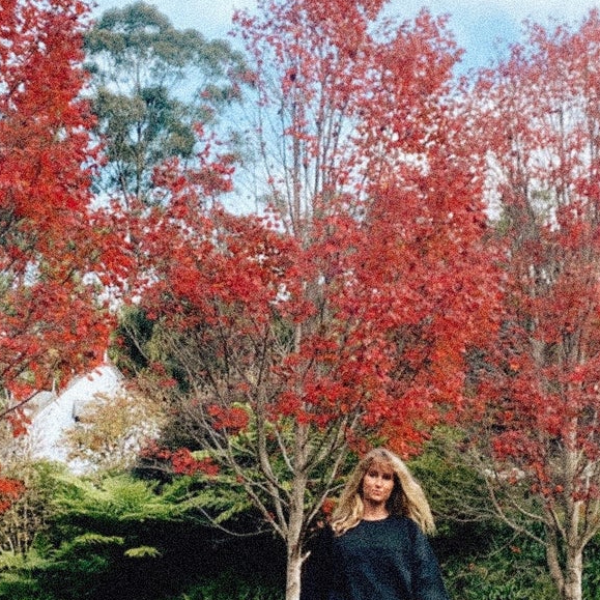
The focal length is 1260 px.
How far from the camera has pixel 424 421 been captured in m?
13.4

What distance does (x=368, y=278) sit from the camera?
12.9m

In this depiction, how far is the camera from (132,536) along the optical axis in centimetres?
2131

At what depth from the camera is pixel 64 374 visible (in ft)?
34.2

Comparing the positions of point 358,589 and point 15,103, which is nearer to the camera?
point 358,589

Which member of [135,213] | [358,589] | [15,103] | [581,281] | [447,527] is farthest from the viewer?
[447,527]

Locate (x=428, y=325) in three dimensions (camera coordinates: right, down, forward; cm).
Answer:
(131, 26, 1292)

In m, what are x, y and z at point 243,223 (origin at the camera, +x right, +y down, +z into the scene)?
(-0.61, -0.82, 13.42)

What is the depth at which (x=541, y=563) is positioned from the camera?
22.1 metres

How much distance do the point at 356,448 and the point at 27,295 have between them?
17.4ft

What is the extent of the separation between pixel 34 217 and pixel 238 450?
634cm

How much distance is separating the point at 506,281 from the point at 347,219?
471 cm

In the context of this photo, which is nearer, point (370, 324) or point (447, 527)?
point (370, 324)

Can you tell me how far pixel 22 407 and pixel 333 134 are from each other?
4781 millimetres

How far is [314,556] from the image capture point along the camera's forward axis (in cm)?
571

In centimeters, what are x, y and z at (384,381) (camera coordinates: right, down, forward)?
(87, 84, 1295)

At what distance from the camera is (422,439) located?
45.3 feet

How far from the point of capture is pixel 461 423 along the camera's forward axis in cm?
1898

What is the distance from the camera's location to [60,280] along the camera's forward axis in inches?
411

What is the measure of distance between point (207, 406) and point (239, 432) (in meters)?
1.23

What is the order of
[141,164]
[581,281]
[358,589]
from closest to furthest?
[358,589], [581,281], [141,164]

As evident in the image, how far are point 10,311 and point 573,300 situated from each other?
32.1 feet

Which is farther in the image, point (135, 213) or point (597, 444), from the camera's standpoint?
point (597, 444)
